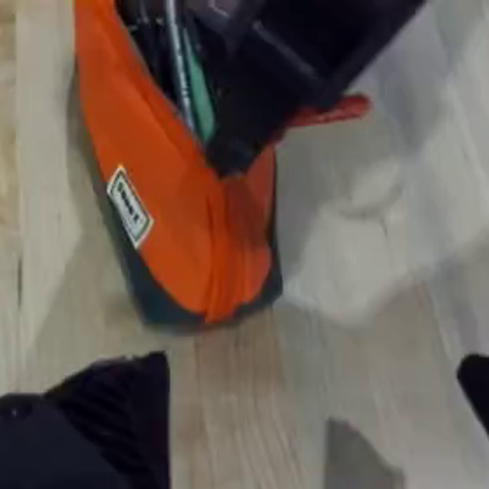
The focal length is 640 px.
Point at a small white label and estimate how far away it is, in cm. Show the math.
Position in the image: (120, 190)
Endpoints: (114, 175), (145, 237)
Span in the image = √((145 − 114)² + (237 − 175)²) = 69 px
True span ≈ 3.5 cm
Distance from the camera = focal length × true span ÷ span in the image = 640 × 3.5 ÷ 69 = 32.5 cm
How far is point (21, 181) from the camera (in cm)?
37.0
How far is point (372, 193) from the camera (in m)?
0.382
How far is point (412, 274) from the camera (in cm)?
36.4
